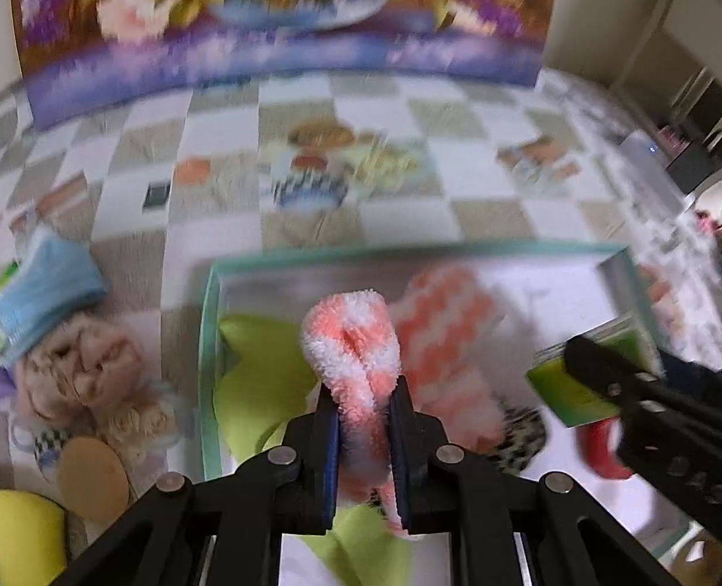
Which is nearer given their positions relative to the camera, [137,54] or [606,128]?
[137,54]

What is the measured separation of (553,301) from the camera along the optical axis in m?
0.23

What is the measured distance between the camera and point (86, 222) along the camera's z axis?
213 millimetres

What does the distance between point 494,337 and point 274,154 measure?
0.20m

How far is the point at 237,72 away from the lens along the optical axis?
0.29 meters

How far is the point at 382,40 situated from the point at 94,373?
36.7 centimetres

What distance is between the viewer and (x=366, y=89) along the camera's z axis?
30.3cm

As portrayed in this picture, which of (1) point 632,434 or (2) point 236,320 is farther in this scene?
(2) point 236,320

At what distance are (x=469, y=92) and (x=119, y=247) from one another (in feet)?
1.16

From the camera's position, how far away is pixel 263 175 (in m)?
0.24

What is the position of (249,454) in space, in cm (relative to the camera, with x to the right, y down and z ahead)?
(-5.6, 8.1, 16.2)

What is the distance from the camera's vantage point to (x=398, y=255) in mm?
200

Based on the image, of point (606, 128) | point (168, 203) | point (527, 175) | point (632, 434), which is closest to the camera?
point (632, 434)

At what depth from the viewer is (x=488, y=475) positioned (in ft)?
0.22

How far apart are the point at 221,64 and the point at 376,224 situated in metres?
0.23

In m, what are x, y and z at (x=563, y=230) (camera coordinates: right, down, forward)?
(0.167, -0.052, 0.259)

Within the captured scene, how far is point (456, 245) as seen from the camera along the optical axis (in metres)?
0.20

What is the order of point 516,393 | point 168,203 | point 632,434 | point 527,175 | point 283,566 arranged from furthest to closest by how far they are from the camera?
point 527,175, point 168,203, point 516,393, point 283,566, point 632,434

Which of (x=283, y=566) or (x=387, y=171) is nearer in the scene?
(x=283, y=566)

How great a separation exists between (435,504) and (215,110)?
328 millimetres

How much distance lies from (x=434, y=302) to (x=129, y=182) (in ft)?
0.80

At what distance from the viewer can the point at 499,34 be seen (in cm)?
29.8

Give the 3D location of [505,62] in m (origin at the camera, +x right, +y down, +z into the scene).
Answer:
(0.166, -0.264, 0.326)
